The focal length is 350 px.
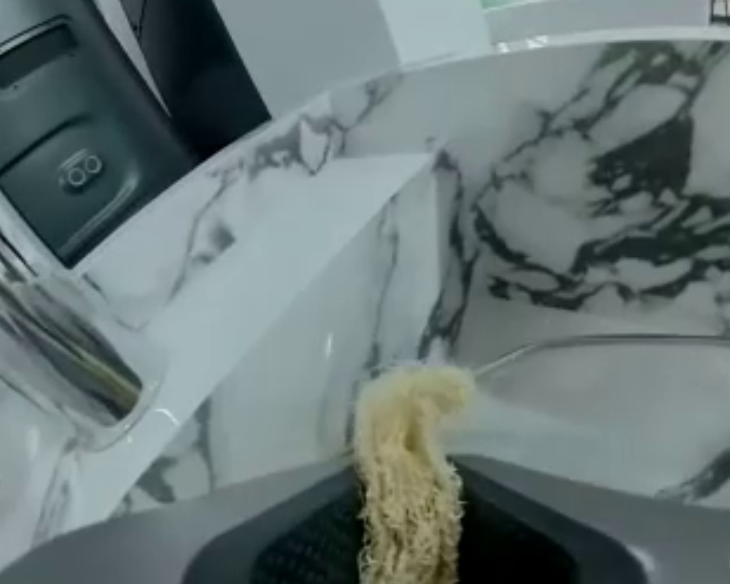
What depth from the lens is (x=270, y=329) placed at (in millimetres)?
128

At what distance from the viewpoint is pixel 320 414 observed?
0.499 ft

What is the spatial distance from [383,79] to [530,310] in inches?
7.22

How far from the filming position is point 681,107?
101mm

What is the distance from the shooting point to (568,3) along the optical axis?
1.097ft

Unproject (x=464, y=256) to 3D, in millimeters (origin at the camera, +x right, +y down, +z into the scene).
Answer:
(64, -23, 222)

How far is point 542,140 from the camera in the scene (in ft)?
0.504

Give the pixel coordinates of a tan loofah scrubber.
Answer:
[412, 516]

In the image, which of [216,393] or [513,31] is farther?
[513,31]

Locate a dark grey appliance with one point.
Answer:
[20,91]

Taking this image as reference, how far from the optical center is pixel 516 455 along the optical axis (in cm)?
17.4

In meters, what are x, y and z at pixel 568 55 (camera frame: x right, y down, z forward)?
(0.083, -0.100, 0.117)

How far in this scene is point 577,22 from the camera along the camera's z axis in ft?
1.129

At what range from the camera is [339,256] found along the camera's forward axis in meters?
0.145

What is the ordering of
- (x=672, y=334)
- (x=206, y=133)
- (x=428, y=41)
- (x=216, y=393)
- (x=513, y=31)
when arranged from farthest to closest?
(x=206, y=133), (x=513, y=31), (x=428, y=41), (x=672, y=334), (x=216, y=393)

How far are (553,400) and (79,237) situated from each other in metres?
0.519

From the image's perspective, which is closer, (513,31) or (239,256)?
(239,256)

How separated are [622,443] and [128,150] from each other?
58.9 cm

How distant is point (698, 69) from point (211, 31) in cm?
73.8
